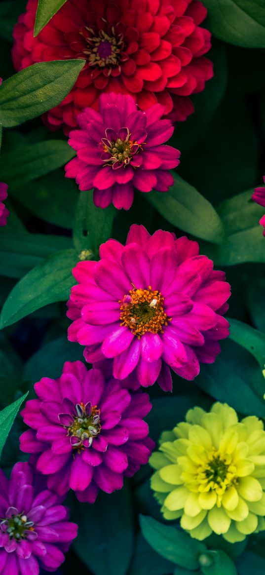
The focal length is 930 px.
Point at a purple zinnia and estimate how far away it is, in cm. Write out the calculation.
Location: (87, 431)
Edges: (44, 377), (122, 483)
Apparent size = √((122 - 44)² + (483 - 377)²) = 132 px
True size ≈ 5.3 cm
Depth = focal length × true size / apparent size = 930 × 5.3 / 132 = 37.3 cm
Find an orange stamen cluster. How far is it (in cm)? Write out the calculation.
Location: (143, 312)
Edges: (125, 295), (161, 328)
Apparent size = √((161 - 125)² + (328 - 295)²) = 49 px
True size ≈ 1.9 cm
Depth = focal length × true size / apparent size = 930 × 1.9 / 49 = 36.1 cm
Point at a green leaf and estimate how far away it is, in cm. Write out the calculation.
Location: (188, 211)
Edges: (152, 191), (224, 236)
Apparent size = √((224 - 152)² + (236 - 191)²) = 85 px
True size ≈ 3.7 cm
Depth = focal length × true size / apparent size = 930 × 3.7 / 85 = 40.5 cm
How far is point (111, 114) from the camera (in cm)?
37.0
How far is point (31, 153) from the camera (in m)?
0.421
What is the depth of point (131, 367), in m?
0.353
